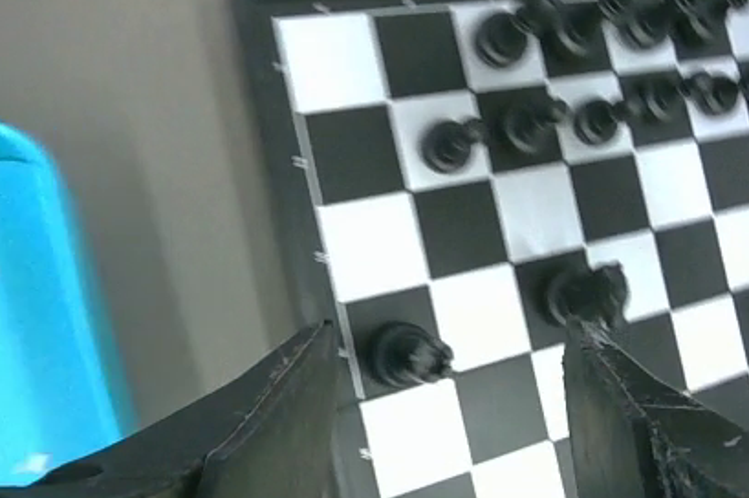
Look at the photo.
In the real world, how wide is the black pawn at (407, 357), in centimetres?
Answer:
about 3.0 cm
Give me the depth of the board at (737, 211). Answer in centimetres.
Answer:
about 33.2 cm
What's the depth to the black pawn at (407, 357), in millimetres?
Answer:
about 251 mm
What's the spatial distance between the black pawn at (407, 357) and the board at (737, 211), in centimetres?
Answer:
about 17.9 cm
